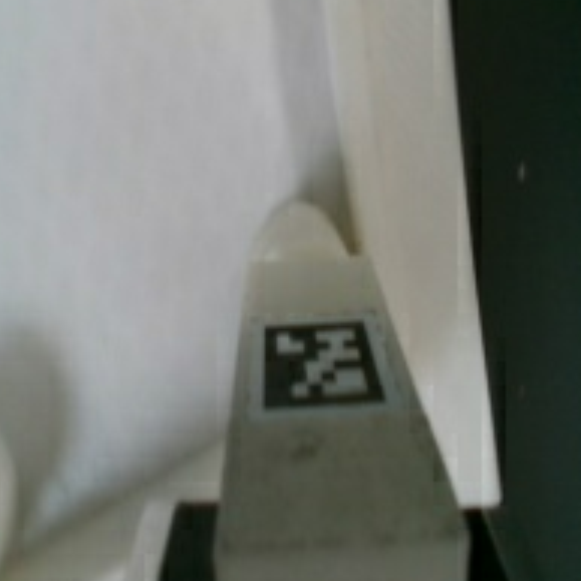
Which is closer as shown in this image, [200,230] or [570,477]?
[200,230]

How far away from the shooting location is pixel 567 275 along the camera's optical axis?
158 mm

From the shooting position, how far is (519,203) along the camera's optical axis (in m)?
0.153

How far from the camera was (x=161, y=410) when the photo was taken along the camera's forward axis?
15.5 centimetres

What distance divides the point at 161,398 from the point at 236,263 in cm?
3.5

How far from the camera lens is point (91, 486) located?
0.515 ft

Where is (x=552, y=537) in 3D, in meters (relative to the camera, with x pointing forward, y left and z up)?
(0.174, -0.096, -0.051)

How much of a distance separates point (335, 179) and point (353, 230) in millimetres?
11

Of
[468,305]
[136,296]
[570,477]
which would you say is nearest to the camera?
[468,305]

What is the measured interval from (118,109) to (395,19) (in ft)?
0.262

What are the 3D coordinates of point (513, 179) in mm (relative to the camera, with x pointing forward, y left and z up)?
(152, -71, 20)

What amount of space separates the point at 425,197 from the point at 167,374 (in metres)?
0.086

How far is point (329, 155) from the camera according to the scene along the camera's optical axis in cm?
14.5

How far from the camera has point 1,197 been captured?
0.142 m

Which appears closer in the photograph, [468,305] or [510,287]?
[468,305]

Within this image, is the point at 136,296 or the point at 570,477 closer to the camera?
the point at 136,296

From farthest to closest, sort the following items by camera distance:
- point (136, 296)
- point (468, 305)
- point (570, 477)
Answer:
1. point (570, 477)
2. point (136, 296)
3. point (468, 305)

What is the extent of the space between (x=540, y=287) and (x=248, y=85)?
4.05 inches

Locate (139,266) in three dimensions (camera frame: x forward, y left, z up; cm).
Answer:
(14.7, 4.6, 0.4)

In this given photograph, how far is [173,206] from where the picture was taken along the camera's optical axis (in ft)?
0.476

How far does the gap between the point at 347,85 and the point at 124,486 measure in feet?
0.337

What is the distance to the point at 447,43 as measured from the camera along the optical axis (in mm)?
117

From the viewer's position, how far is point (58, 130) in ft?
0.458
